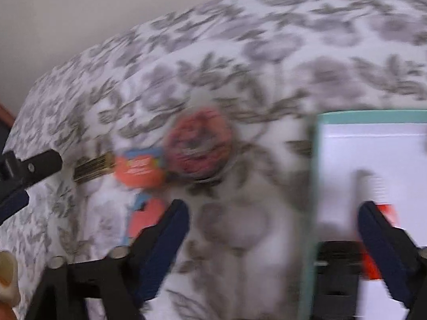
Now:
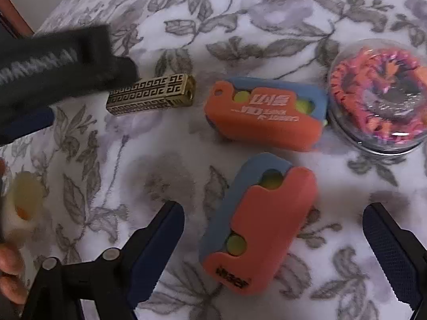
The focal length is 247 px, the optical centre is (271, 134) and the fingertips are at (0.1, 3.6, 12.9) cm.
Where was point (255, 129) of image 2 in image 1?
[136, 181]
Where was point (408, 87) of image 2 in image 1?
[208, 134]
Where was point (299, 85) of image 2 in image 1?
[156, 149]
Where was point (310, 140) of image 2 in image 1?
[158, 181]
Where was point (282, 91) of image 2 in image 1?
[146, 156]
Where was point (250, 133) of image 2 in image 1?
[135, 183]
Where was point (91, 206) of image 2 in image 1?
[76, 241]
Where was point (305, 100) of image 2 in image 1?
[158, 158]
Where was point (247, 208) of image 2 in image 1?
[134, 225]
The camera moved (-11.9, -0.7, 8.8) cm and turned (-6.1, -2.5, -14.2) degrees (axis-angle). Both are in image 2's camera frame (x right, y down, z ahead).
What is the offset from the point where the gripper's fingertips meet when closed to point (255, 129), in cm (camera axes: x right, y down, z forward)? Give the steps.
Match in image 1: (136, 181)
Lens distortion: too large to triangulate
Depth by eye ≈ 13.5 cm
Right of the camera = (x - centre x) · depth / focal length = (255 - 271) · 13.5 / 247 = -0.9 cm
Down from the camera = (y - centre y) · depth / focal length = (129 - 134) · 13.5 / 247 = -0.3 cm
From the fingertips = (right, down, depth) - fingertips = (-0.9, -0.3, 13.5) - (0.1, 3.6, 12.9) = (-1.0, -3.9, 0.6) cm
If I closed now, would that point be between the fingertips? no
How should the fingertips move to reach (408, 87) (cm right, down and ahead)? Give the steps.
Match in image 1: (208, 134)
Lens distortion: too large to triangulate
Depth by eye ≈ 12.0 cm
Right of the camera ≈ 7.6 cm
Down from the camera ≈ -2.6 cm
From the fingertips = (right, down, depth) - fingertips = (7.6, -2.6, 12.0) - (0.1, 3.6, 12.9) = (7.5, -6.2, -0.9) cm
If I closed now, would that point be between the fingertips? no
